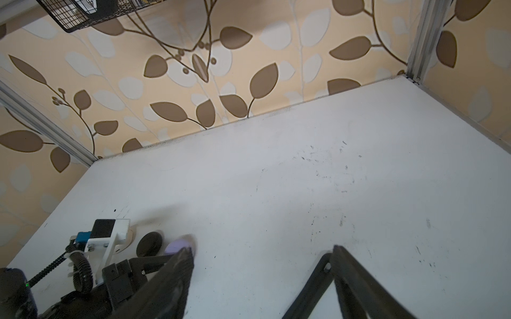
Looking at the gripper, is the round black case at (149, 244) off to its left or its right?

left

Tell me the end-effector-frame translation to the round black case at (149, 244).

left: 21.8 cm, down: 21.9 cm, forward: 18.1 cm

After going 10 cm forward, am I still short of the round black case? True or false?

true

